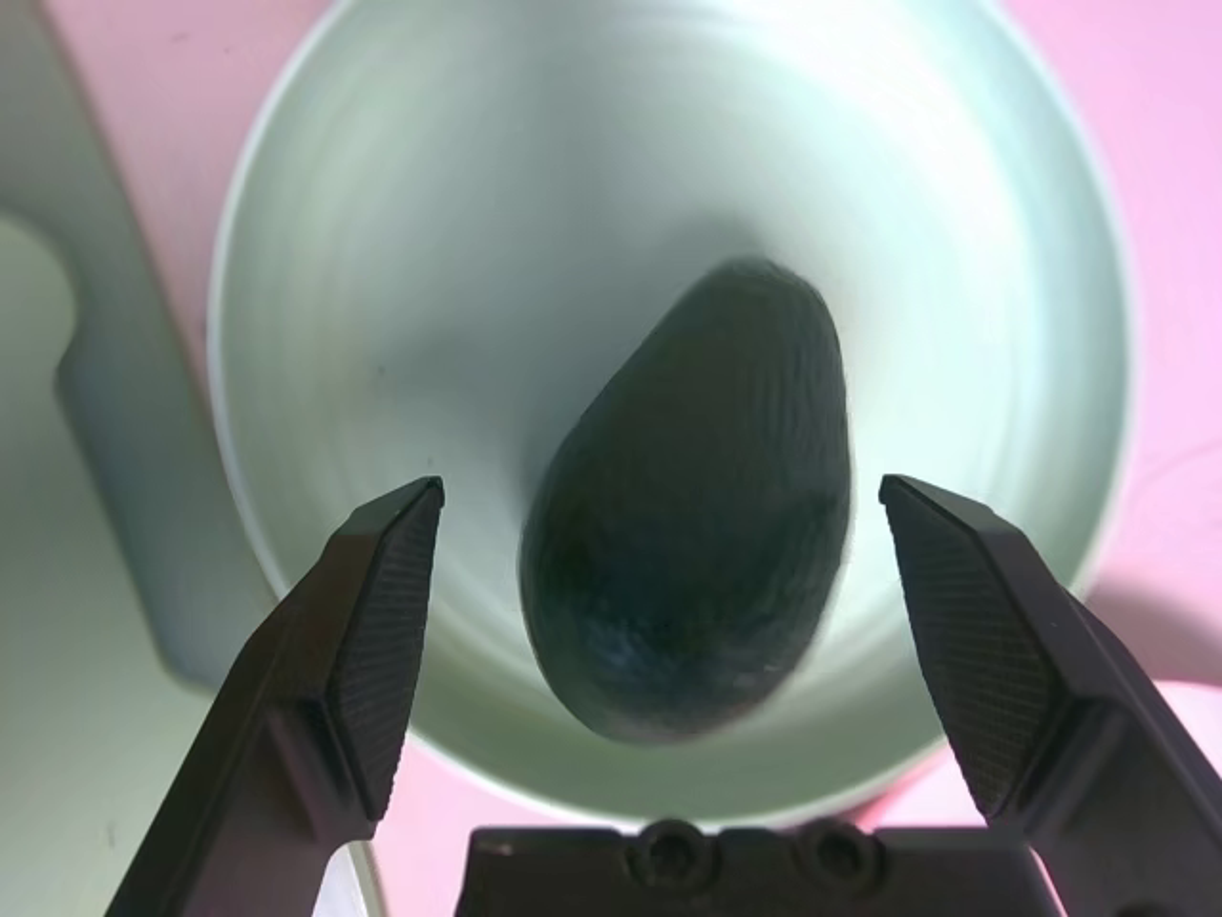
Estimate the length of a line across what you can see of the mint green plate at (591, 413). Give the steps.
Physical size ~ 19.3 cm
Endpoints: (214, 413), (1127, 413)
Size in pixels = 1127 - 214 = 913 px
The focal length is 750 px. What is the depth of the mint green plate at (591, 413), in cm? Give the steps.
Depth = focal length * physical size / size in pixels = 750 * 19.3 / 913 = 15.9 cm
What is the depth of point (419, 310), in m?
0.16
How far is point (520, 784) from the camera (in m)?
0.15
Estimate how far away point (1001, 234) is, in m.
0.17
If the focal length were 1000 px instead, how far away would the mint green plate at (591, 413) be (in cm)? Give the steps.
Depth = focal length * physical size / size in pixels = 1000 * 19.3 / 913 = 21.1 cm
